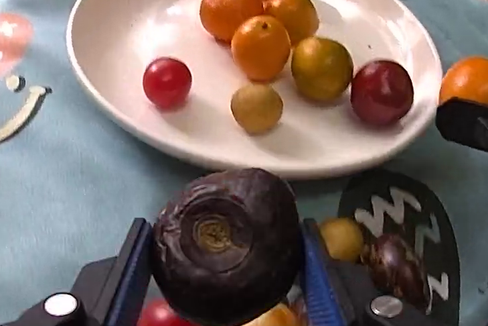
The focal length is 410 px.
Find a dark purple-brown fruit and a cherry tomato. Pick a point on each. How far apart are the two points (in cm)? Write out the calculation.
Dark purple-brown fruit: pixel (227, 258), depth ≈ 10.1 cm
Cherry tomato: pixel (168, 80), depth ≈ 22.7 cm
Gap in the image plane ≈ 6.6 cm
Depth gap = 22.7 − 10.1 = 12.6 cm
Distance = √(gap in the image plane² + depth gap²) = √(6.6² + 12.6²) = 14.2 cm
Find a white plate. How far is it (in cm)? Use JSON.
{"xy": [138, 13], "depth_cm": 30.2}
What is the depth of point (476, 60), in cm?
15.7
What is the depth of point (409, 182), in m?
0.226
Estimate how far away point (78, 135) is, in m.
0.228
